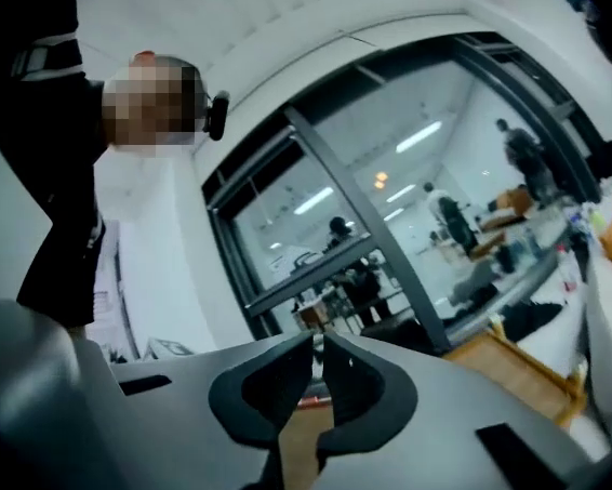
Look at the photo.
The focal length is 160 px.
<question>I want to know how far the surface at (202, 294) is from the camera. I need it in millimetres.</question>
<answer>796 millimetres.</answer>
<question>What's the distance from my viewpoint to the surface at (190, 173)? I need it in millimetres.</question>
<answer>1174 millimetres.</answer>
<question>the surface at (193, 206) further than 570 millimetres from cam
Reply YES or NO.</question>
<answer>YES.</answer>
